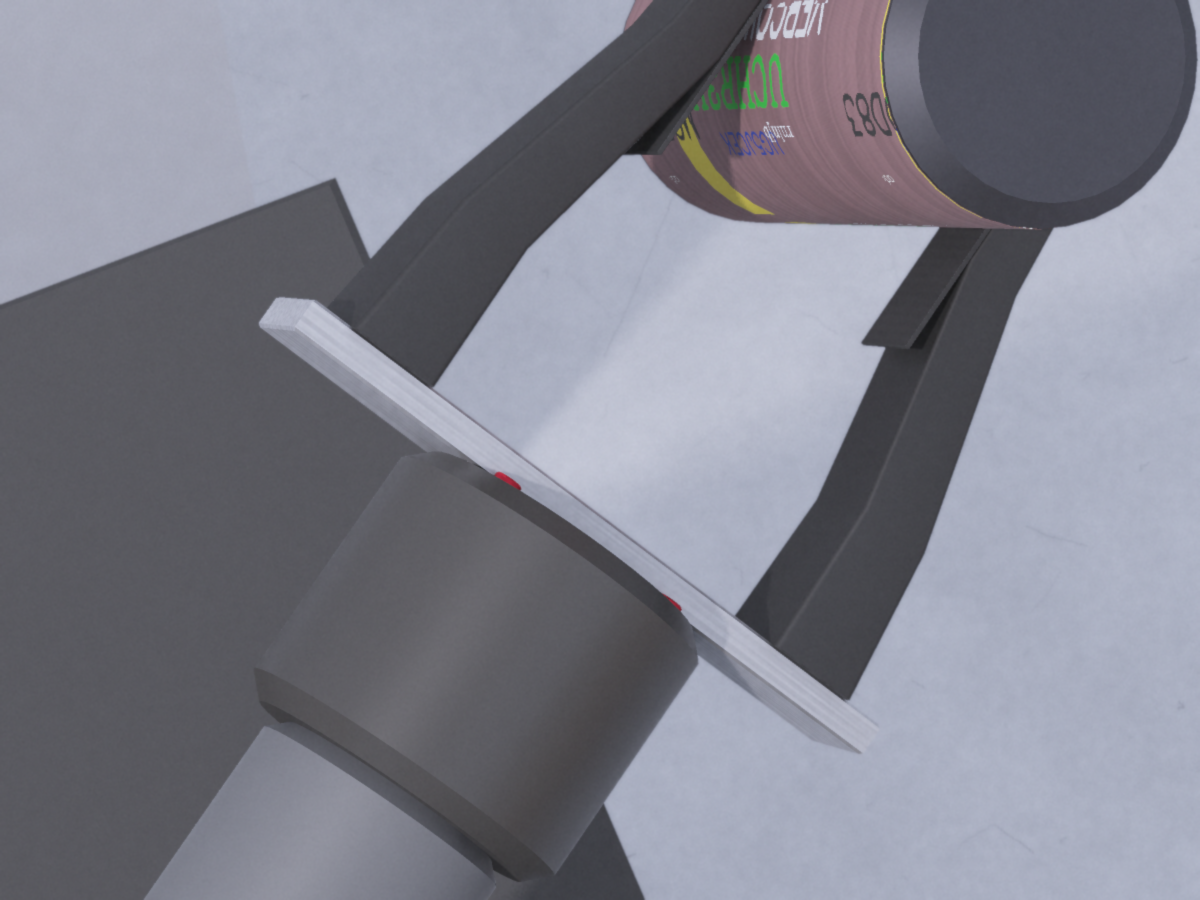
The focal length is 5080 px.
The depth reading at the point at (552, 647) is 80.2 centimeters.
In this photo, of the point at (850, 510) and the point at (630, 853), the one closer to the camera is the point at (850, 510).
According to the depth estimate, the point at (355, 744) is 80.0 centimeters from the camera.
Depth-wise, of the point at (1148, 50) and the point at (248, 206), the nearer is the point at (1148, 50).
